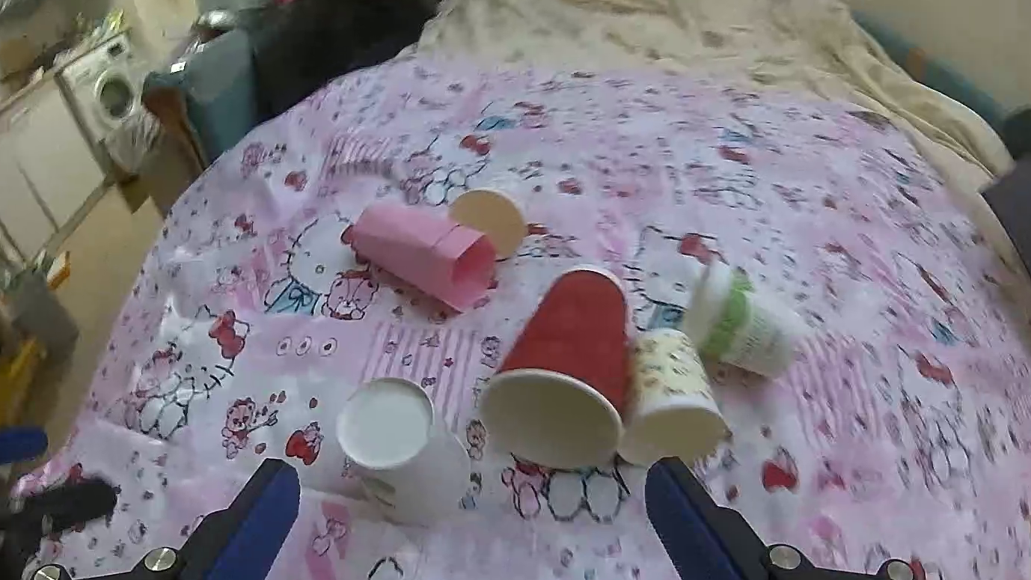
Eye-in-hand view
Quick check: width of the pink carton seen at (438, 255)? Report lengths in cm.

6.4

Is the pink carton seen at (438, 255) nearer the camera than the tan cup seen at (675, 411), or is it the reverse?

tan cup

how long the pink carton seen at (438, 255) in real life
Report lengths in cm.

12.7

